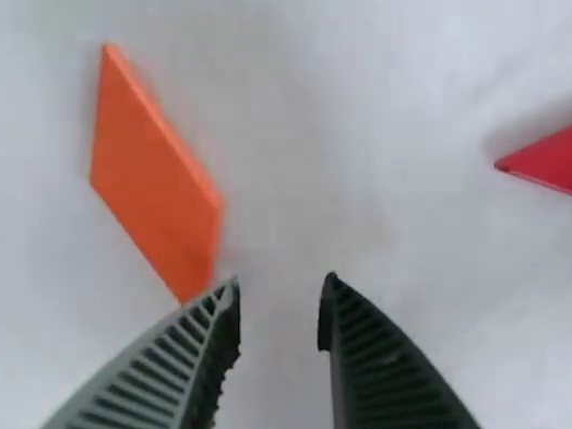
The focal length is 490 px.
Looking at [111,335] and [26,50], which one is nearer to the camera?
[26,50]

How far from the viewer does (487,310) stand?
0.15 meters

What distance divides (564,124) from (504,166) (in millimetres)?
18

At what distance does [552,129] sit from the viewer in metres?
0.14

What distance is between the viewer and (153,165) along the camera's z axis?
0.439ft

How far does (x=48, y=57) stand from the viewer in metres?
0.13

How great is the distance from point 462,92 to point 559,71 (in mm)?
25

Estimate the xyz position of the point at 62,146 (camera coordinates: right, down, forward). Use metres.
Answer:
(-0.063, -0.019, 0.137)

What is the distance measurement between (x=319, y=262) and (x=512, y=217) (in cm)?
5.6

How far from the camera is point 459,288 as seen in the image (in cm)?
14.8

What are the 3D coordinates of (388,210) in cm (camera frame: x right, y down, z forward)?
(2.9, -0.1, 14.1)

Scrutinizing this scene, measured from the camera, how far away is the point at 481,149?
0.14 meters

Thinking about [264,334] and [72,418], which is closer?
[72,418]

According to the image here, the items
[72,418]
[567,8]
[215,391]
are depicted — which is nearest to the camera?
[72,418]

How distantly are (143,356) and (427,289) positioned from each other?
0.287 feet

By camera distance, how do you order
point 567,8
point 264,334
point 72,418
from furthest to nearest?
point 264,334, point 567,8, point 72,418

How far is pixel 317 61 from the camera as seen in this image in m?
0.13

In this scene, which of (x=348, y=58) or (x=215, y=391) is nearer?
(x=215, y=391)

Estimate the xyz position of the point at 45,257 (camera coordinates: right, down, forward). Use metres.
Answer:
(-0.073, 0.013, 0.147)

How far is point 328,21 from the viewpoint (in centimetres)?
12.7

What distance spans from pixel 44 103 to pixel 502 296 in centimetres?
14.2

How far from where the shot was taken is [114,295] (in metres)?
0.15

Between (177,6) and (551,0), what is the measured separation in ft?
0.31
